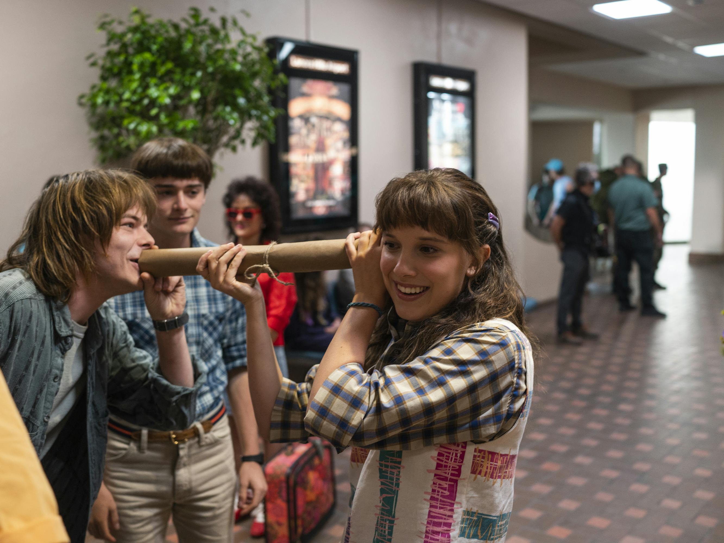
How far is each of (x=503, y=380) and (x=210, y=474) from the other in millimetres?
1044

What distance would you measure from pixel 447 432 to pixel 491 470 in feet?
0.42

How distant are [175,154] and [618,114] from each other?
14724 millimetres

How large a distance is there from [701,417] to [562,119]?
47.7 ft

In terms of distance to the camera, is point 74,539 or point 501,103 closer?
point 74,539

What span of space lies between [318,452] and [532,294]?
21.0ft

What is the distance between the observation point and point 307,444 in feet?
10.9

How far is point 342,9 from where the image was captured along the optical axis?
235 inches

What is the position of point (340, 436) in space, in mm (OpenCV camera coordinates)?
(-37, 292, 1184)

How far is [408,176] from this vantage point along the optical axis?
4.27ft

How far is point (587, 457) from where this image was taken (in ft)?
13.6

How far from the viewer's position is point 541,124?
62.0ft

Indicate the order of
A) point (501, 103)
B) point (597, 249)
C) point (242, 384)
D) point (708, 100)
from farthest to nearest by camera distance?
point (708, 100) > point (597, 249) > point (501, 103) > point (242, 384)

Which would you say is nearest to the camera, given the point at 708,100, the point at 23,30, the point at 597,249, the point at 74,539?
the point at 74,539

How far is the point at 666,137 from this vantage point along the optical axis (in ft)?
56.5

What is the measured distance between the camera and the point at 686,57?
1073cm

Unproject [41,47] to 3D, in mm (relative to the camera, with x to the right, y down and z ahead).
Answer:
(-1884, -1317, 3939)

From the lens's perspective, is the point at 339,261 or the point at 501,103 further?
the point at 501,103

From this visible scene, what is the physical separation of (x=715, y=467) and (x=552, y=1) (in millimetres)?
5155

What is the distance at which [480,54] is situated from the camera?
7766mm

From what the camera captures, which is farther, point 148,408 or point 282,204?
point 282,204

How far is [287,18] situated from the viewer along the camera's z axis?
5477 millimetres

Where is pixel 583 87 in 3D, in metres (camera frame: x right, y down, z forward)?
(4.25, -3.53, 12.84)
